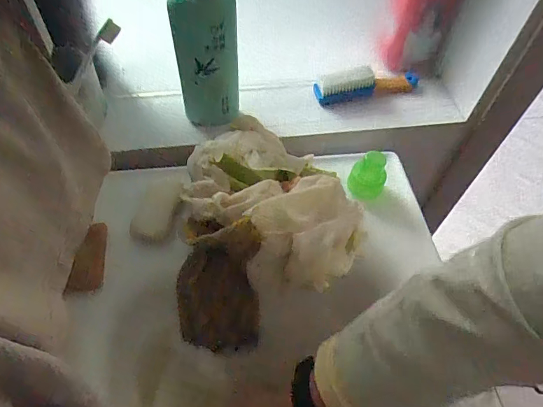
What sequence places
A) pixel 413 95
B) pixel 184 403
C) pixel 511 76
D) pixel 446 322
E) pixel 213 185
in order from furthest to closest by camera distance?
pixel 413 95, pixel 511 76, pixel 184 403, pixel 213 185, pixel 446 322

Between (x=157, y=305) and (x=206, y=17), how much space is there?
32.1cm

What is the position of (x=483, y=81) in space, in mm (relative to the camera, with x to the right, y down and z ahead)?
(400, -230, 767)

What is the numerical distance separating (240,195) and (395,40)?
0.348m

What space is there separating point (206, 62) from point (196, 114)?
0.085 m

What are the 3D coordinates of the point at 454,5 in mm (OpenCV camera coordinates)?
(246, -265, 547)

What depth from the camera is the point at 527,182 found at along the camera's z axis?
162.8 cm

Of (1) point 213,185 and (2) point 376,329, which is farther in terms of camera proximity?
(1) point 213,185

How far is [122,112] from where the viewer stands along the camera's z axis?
560 mm

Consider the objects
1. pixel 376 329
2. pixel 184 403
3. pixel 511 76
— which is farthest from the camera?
pixel 511 76

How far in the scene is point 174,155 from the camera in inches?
20.54

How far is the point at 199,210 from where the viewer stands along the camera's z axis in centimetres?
40.9

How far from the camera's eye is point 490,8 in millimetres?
590

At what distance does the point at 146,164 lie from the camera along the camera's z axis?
0.521 m

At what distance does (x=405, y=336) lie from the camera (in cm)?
28.4

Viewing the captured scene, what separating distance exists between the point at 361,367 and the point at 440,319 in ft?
0.255

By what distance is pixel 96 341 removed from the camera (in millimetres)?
442

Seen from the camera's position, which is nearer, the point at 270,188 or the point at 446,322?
the point at 446,322

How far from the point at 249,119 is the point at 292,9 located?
0.133 meters

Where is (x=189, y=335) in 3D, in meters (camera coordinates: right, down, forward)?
(-0.093, 0.150, 0.463)

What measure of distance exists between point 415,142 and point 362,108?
0.302ft

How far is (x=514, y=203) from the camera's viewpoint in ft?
5.286

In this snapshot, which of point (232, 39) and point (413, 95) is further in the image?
point (413, 95)
